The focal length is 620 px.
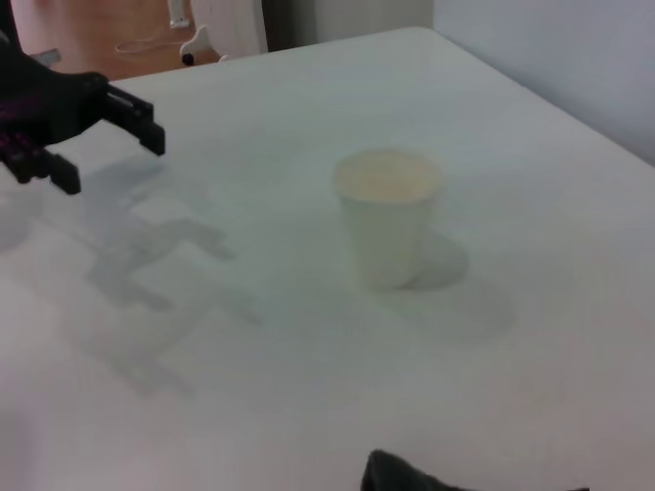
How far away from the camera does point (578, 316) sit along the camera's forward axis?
409mm

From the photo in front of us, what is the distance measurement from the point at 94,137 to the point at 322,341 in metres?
0.373

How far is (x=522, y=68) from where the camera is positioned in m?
0.697

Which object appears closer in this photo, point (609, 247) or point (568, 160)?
point (609, 247)

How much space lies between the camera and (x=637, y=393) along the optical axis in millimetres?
359

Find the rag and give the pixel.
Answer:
(409, 476)

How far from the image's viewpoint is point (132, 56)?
280.9cm

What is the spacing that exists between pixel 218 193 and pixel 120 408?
23.0cm

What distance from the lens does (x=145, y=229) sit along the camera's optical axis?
19.88 inches

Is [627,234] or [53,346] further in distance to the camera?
[627,234]

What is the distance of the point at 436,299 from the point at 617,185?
21.6 cm

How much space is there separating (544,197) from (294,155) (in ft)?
0.757

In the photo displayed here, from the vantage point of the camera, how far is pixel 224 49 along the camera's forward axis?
232.1 centimetres

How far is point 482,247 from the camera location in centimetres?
47.1

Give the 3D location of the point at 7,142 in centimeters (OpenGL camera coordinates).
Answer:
(-20.2, 6.5, -38.6)

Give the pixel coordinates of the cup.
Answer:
(387, 215)

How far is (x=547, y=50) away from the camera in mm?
653

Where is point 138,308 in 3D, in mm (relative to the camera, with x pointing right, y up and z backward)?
(-136, -42, -432)

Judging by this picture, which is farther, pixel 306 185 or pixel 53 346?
pixel 306 185
